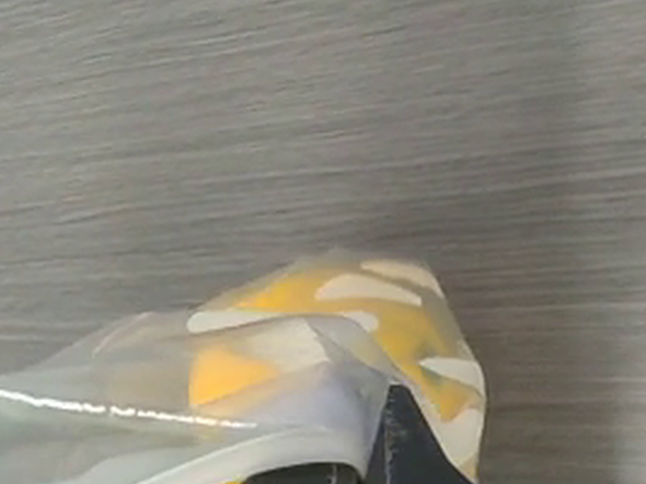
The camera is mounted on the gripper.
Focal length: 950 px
The surface at column 30, row 102 and the surface at column 240, row 163 are 11.3 cm apart.
The surface at column 49, row 44 appears at a camera distance of 42.1 cm.
The vector from the surface at column 473, row 248 to the surface at column 453, row 71 has a length of 6.3 cm.
The distance between the lens and the surface at column 30, row 102 is 42.8 cm.
Of the surface at column 27, row 286 and the surface at column 473, row 248, the one nearer the lens is the surface at column 473, row 248.
